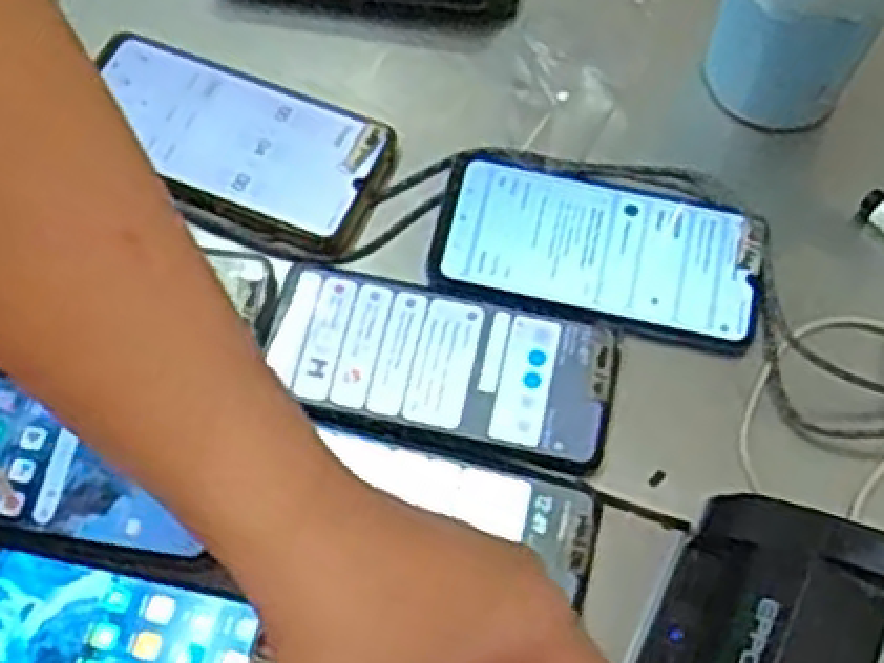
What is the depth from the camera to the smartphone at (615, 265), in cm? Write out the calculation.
Opposite edges: (440, 210), (762, 288)
Physical size across the line of sight ≈ 16.3 cm
Size in pixels = √((762 − 440)² + (288 − 210)²) = 331 px
Focal length ≈ 1210 px
Distance from the camera = focal length × physical size / size in pixels = 1210 × 16.3 / 331 = 59.6 cm
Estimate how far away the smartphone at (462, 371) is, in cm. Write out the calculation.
Opposite edges: (269, 331), (611, 409)
Physical size across the line of sight ≈ 16.6 cm
Size in pixels = √((611 − 269)² + (409 − 331)²) = 351 px
Distance from the camera = focal length × physical size / size in pixels = 1210 × 16.6 / 351 = 57.2 cm
